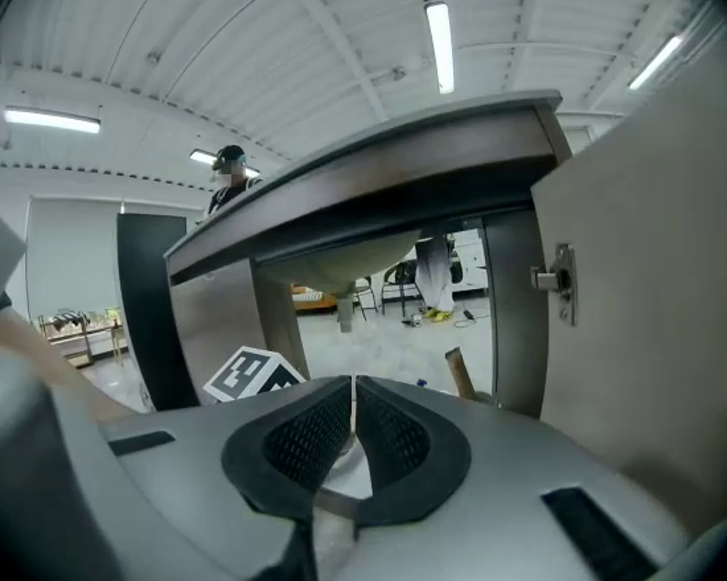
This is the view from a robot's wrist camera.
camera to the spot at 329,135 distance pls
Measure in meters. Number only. 2.646
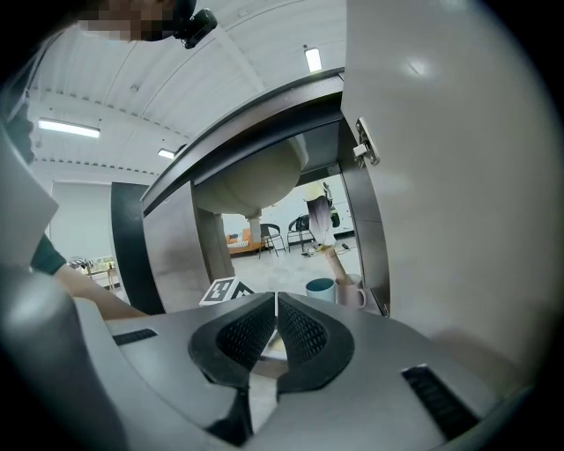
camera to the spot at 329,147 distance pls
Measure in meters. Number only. 0.366
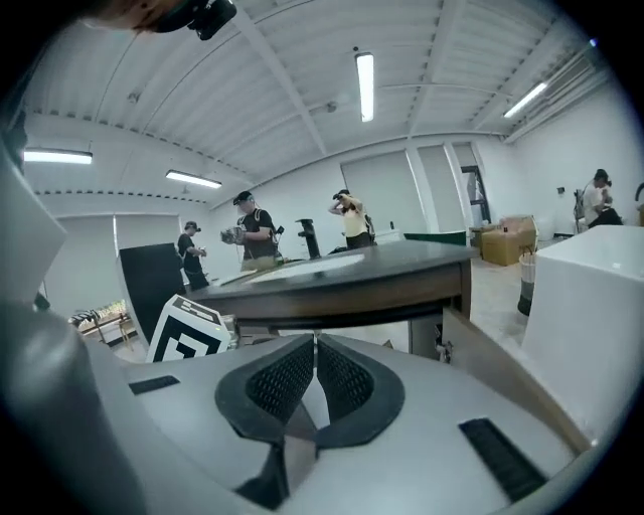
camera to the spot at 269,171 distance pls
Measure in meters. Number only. 3.287
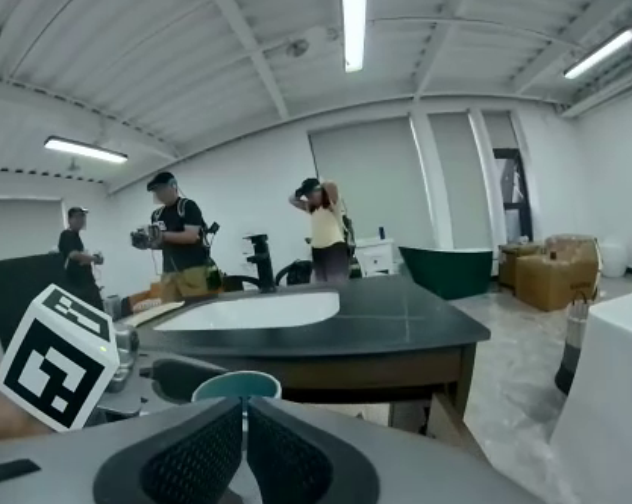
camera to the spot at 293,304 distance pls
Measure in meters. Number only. 0.621
